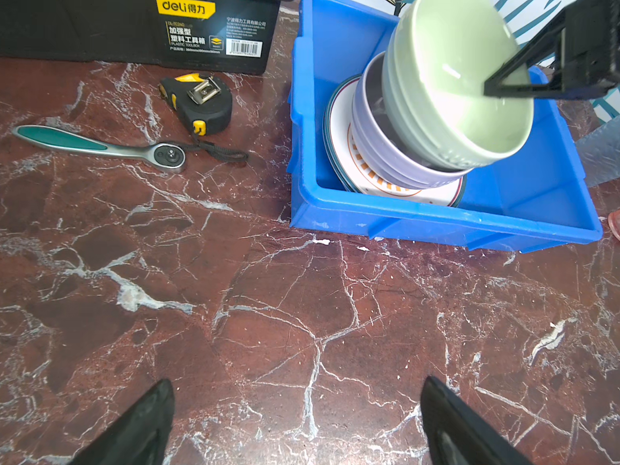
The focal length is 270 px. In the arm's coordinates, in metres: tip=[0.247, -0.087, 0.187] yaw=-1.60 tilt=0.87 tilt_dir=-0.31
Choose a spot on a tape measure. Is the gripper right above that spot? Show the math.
Tape measure: pixel (198, 96)
Where the gripper would land: (237, 363)
Offset right in the image: about -0.063 m
Offset up in the image: about 0.252 m
Image right, in the arm's axes = (cos(yaw), sin(yaw)) = (cos(-1.60), sin(-1.60)) = (-0.029, -1.000)
Image up, in the arm's axes = (-sin(yaw), cos(yaw)) = (1.000, -0.029)
Move = offset right * image right + offset up * image up = -0.063 * (-0.029, -1.000) + 0.252 * (1.000, -0.029) = (0.254, 0.056) m
Goal = tip + move = (0.247, -0.087) + (0.254, 0.056) = (0.501, -0.031) m
Length of the move = sqrt(0.254^2 + 0.056^2) = 0.260 m
Lined up (within 0.02 m)? 0.260 >= 0.02, so no
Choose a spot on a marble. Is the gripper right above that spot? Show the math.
Marble: pixel (103, 275)
Where the gripper would land: (237, 363)
Offset right in the image: about -0.126 m
Offset up in the image: about 0.072 m
Image right, in the arm's axes = (cos(yaw), sin(yaw)) = (cos(-1.60), sin(-1.60)) = (-0.029, -1.000)
Image up, in the arm's axes = (-sin(yaw), cos(yaw)) = (1.000, -0.029)
Move = offset right * image right + offset up * image up = -0.126 * (-0.029, -1.000) + 0.072 * (1.000, -0.029) = (0.076, 0.124) m
Goal = tip + move = (0.247, -0.087) + (0.076, 0.124) = (0.323, 0.037) m
Length of the move = sqrt(0.076^2 + 0.124^2) = 0.145 m
Lined up (within 0.02 m)? 0.145 >= 0.02, so no
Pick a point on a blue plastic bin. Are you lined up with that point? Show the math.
Blue plastic bin: pixel (526, 209)
Where the gripper would land: (237, 363)
Offset right in the image: about 0.385 m
Offset up in the image: about 0.179 m
Image right, in the arm's axes = (cos(yaw), sin(yaw)) = (cos(-1.60), sin(-1.60)) = (-0.029, -1.000)
Image up, in the arm's axes = (-sin(yaw), cos(yaw)) = (1.000, -0.029)
Move = offset right * image right + offset up * image up = 0.385 * (-0.029, -1.000) + 0.179 * (1.000, -0.029) = (0.168, -0.390) m
Goal = tip + move = (0.247, -0.087) + (0.168, -0.390) = (0.415, -0.477) m
Length of the move = sqrt(0.168^2 + (-0.390)^2) = 0.425 m
Lined up (within 0.02 m)? 0.425 >= 0.02, so no
